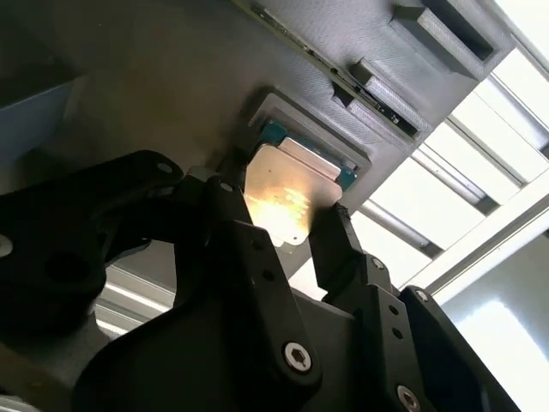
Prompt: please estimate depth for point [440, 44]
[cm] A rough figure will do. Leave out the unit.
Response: 12

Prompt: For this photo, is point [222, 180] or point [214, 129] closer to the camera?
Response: point [222, 180]

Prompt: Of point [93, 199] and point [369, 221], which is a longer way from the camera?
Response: point [369, 221]

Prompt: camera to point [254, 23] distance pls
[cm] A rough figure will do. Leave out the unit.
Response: 13

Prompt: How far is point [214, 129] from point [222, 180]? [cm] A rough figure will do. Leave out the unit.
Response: 5

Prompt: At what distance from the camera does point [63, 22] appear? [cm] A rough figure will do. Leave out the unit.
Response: 13

